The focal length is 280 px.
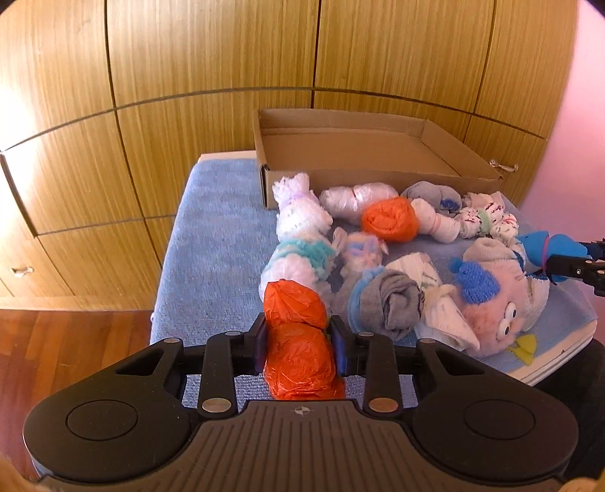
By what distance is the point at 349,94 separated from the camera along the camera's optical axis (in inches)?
16.86

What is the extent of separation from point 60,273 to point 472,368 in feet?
2.851

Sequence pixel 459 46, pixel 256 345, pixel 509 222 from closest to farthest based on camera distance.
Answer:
1. pixel 256 345
2. pixel 509 222
3. pixel 459 46

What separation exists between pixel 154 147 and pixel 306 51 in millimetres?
298

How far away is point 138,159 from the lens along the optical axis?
1.385ft

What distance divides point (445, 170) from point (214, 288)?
411 mm

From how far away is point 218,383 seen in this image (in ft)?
0.227

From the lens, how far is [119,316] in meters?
0.826

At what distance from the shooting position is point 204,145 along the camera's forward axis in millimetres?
441

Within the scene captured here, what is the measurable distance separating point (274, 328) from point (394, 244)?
17.3 centimetres

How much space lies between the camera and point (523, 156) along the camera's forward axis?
595 mm

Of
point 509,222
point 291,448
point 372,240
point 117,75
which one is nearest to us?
point 291,448

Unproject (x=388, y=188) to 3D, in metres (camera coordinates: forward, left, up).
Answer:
(0.270, -0.085, 0.069)

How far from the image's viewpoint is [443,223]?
10.33 inches

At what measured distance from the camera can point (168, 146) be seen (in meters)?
0.424

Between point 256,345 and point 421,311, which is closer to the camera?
point 256,345

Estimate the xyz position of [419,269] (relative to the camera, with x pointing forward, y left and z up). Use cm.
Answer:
(19.8, -8.6, -0.8)

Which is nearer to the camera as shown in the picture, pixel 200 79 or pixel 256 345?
pixel 256 345

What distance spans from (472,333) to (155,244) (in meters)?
0.608

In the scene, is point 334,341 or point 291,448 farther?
point 334,341

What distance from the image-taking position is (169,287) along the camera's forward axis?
0.731 feet

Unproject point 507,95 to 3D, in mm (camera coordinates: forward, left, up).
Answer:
(452, -477, 379)

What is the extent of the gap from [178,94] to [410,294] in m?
0.436
